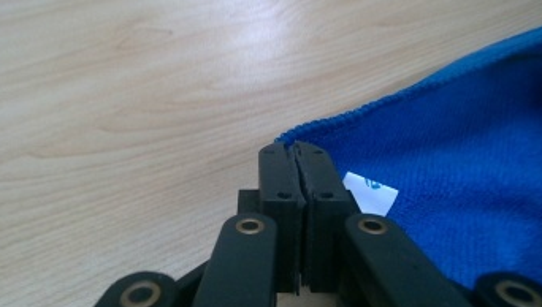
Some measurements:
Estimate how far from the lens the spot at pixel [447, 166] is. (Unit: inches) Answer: From where the picture was taken, the spot at pixel [447, 166] is about 5.1 inches away.
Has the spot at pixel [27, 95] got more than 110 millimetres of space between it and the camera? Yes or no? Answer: Yes
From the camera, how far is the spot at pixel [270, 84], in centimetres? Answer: From the viewpoint of this photo, the spot at pixel [270, 84] is 17.6 centimetres away.
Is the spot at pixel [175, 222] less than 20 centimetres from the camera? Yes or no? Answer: Yes
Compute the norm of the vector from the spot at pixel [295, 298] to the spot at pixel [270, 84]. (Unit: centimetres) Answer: A string stretched from the spot at pixel [295, 298] to the spot at pixel [270, 84] would measure 10.4 centimetres.
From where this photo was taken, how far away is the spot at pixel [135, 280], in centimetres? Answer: The camera is separated from the spot at pixel [135, 280] by 5.9 centimetres.
